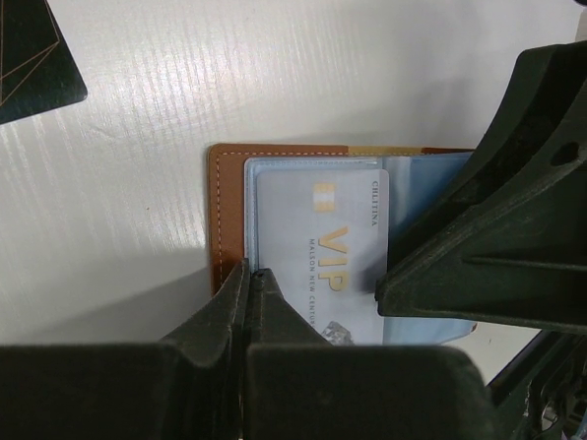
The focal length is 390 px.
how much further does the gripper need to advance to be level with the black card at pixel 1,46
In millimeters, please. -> Around 23 millimeters to go.
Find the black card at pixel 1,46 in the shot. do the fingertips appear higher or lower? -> In the shot, the fingertips appear lower than the black card at pixel 1,46.
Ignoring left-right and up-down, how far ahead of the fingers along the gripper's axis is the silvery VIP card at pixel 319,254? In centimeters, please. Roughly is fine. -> Approx. 1 centimeter.
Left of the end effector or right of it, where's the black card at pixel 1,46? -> That's left.
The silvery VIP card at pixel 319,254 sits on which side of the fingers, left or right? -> That's right.
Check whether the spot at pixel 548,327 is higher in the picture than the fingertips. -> No.
